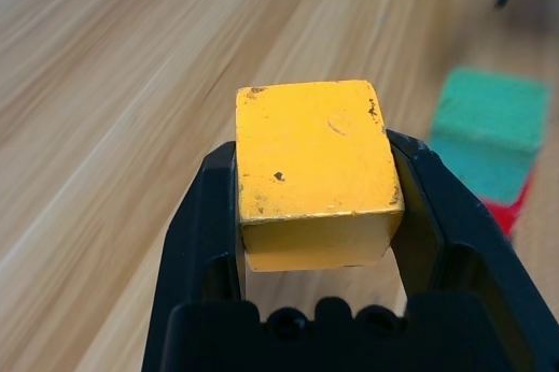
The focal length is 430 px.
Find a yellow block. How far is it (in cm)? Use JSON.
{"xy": [321, 202], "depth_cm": 10.3}
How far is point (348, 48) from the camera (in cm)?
33.4
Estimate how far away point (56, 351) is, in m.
0.205
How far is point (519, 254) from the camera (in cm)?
20.7
